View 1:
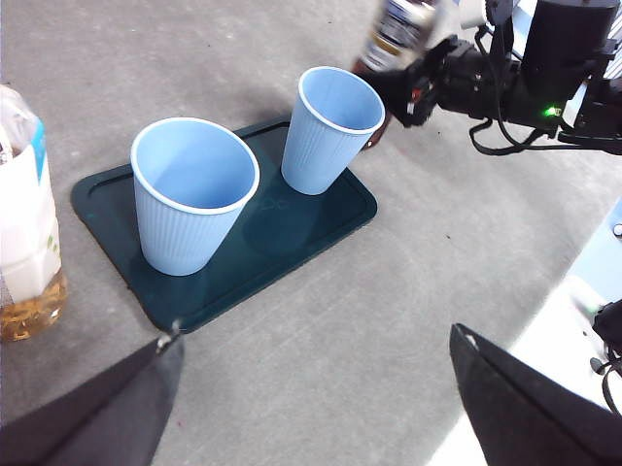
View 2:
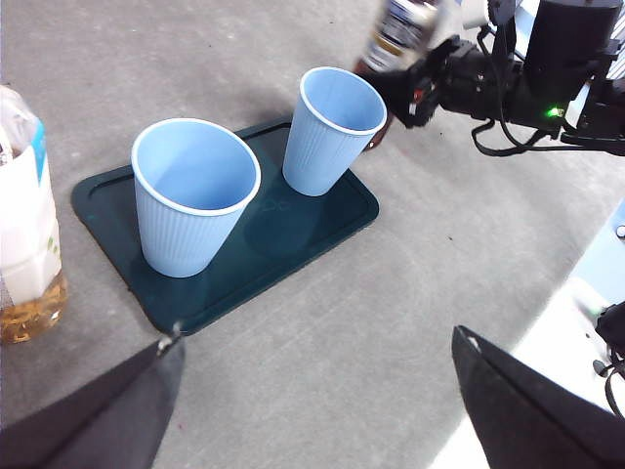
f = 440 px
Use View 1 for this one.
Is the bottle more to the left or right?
Left.
